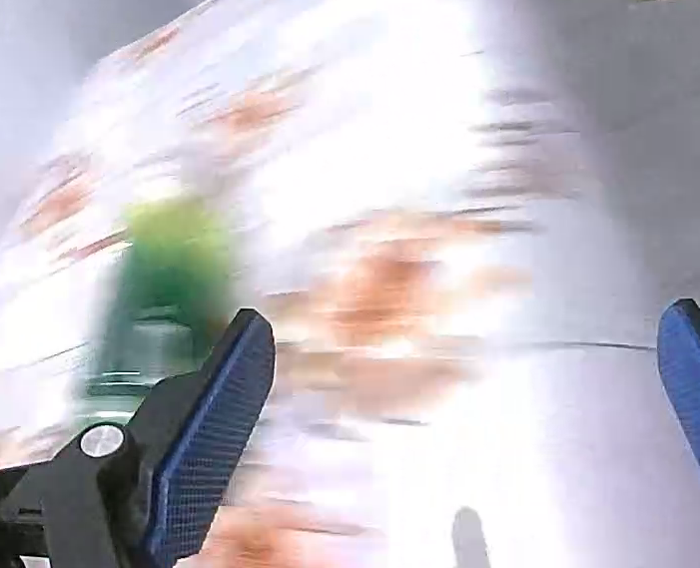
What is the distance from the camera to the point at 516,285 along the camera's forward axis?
9.18 inches

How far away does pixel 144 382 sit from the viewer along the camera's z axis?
24.8cm

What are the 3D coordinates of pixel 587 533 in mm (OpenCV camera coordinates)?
(70, 82, 173)

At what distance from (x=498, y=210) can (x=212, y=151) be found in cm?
27.0

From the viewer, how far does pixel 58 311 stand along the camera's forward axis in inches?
18.63

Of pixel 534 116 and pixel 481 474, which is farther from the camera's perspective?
pixel 534 116

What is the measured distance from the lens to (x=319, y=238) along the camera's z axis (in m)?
0.320

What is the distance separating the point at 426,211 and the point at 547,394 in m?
0.111

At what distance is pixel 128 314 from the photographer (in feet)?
0.909

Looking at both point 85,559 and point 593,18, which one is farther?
point 593,18

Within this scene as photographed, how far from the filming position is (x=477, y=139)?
288mm

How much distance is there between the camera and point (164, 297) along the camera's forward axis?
28.7 cm

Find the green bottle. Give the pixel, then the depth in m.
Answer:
[160,299], 0.285 m

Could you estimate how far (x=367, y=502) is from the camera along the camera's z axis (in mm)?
221

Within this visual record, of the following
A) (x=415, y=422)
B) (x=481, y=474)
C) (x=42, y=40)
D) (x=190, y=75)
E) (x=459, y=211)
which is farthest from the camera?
(x=42, y=40)

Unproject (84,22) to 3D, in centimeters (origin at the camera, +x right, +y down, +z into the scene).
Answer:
(-45.2, -39.5, 87.5)

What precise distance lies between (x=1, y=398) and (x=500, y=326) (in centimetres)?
42.9

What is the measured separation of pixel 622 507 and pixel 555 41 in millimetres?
304
